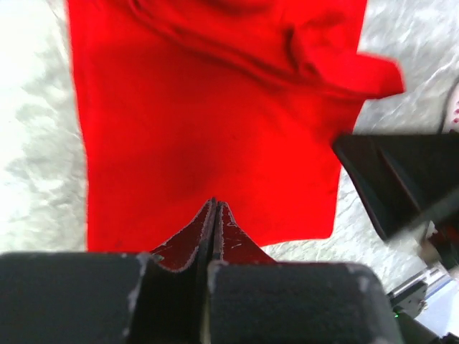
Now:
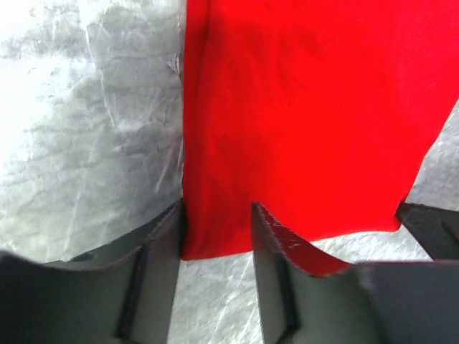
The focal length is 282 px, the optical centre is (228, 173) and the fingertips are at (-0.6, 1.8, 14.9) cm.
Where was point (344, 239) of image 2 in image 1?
[284, 247]
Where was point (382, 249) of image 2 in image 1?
[331, 251]
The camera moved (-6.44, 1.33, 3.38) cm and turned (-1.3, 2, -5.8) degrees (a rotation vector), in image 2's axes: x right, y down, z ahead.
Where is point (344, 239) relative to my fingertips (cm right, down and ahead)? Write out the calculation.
Match in image 1: (284, 247)
Lens distortion: small
Corrected for the turn = (284, 247) rotated by (1.3, -2, 5.8) degrees = (266, 245)
Shift in x = 266 − 344 = -78 px
Pixels from centre = 266 − 228 = 38 px
Depth = (focal length × move right − pixels from centre × move ahead) / shift = (282 × (-6.44) − 38 × 3.38) / (-78) = (-1816.08 − 128.44) / (-78) = -1944.52 / (-78) = 24.9 cm
Right of the camera = (x − centre x) × depth / focal length = (344 − 228) × 24.9 / 282 = 10.2 cm
Down from the camera = (y − centre y) × depth / focal length = (239 − 173) × 24.9 / 282 = 5.8 cm
Offset = (right, down, depth) − fingertips = (10.2, 5.8, 24.9) − (-0.6, 1.8, 14.9) = (10.8, 4.0, 10.0) cm
If I closed now, would that point be between the fingertips? no
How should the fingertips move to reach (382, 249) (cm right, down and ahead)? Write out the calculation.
Match in image 1: (331, 251)
Lens distortion: small
Corrected for the turn = (331, 251) rotated by (1.3, -2, 5.8) degrees = (311, 253)
Shift in x = 311 − 382 = -71 px
Pixels from centre = 311 − 228 = 83 px
Depth = (focal length × move right − pixels from centre × move ahead) / shift = (282 × (-6.44) − 83 × 3.38) / (-71) = (-1816.08 − 280.54) / (-71) = -2096.62 / (-71) = 29.5 cm
Right of the camera ≈ 16.3 cm
Down from the camera ≈ 8.1 cm
Offset = (right, down, depth) − fingertips = (16.3, 8.1, 29.5) − (-0.6, 1.8, 14.9) = (16.9, 6.3, 14.6) cm
If I closed now, would that point be between the fingertips? no
